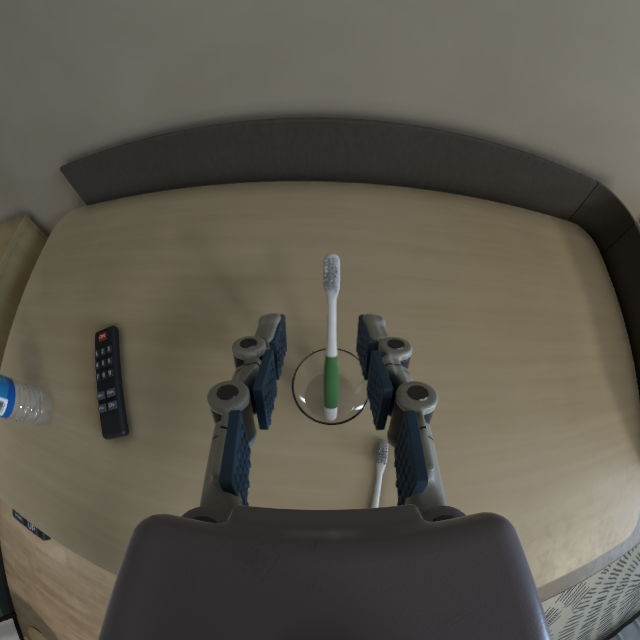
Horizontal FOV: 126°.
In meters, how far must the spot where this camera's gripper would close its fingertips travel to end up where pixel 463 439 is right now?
0.278

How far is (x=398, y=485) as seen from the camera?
0.266 ft

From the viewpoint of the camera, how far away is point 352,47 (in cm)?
26.8

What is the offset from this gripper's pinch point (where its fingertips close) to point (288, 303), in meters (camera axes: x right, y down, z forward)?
(-0.043, -0.037, 0.245)

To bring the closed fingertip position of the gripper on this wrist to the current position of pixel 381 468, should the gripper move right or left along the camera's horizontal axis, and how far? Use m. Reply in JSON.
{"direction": "right", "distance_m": 0.069}

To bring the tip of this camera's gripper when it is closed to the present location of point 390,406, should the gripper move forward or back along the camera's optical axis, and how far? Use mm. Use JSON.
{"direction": "back", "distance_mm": 28}

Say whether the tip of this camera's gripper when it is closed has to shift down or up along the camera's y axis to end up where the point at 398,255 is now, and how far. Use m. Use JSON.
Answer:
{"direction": "up", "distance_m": 0.110}

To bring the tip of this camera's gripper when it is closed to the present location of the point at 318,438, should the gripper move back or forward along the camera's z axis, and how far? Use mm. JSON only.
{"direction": "forward", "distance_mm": 177}

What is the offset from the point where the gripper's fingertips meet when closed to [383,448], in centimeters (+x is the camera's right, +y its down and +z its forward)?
(6.9, 12.7, 15.7)

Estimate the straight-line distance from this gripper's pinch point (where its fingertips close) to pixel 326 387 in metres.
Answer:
0.150

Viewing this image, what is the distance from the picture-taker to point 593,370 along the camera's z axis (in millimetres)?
332

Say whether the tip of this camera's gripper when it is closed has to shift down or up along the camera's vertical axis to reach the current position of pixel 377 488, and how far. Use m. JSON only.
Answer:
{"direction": "down", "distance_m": 0.175}

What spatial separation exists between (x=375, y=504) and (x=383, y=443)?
0.239 feet

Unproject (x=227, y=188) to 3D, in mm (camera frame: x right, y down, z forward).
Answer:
(-170, -241, 479)

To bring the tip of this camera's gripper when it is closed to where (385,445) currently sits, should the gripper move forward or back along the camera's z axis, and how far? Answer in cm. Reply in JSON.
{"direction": "forward", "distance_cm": 16.8}

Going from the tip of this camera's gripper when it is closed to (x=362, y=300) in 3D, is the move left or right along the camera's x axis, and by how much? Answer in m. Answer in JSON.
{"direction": "right", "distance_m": 0.056}

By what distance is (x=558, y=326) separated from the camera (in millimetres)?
364

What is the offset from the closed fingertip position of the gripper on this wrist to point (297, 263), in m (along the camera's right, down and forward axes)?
(-0.033, -0.095, 0.269)
